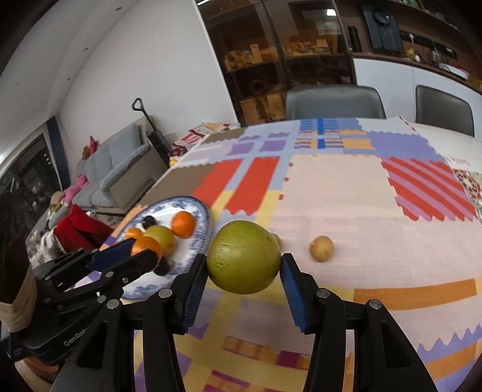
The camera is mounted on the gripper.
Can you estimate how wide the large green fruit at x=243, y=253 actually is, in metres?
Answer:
0.04 m
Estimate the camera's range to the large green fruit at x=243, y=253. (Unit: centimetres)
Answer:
10 cm
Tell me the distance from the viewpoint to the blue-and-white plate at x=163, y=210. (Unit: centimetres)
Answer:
34 cm
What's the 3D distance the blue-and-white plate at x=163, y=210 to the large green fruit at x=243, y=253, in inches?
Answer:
11 in
